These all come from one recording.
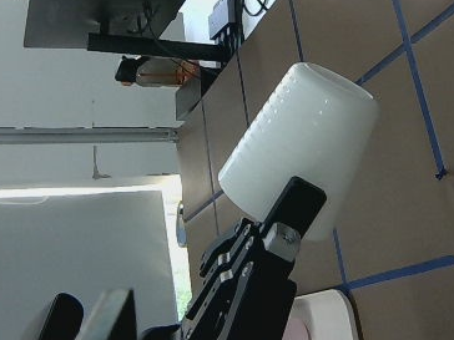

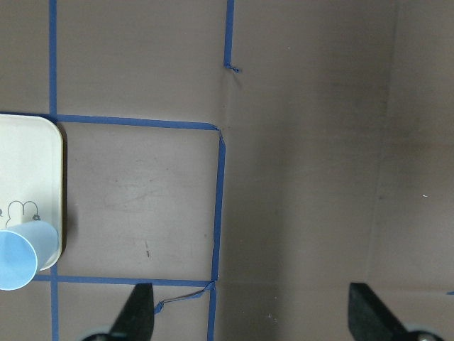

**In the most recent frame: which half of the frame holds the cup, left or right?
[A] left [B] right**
A

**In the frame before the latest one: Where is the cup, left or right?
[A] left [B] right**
B

